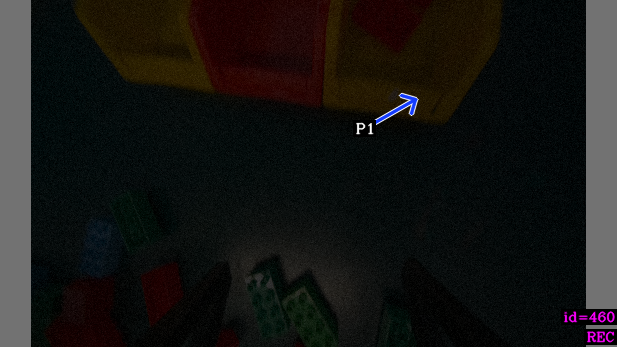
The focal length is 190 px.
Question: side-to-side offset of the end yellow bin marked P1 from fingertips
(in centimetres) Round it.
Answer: right by 10

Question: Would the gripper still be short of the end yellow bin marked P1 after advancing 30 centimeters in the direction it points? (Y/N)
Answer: N

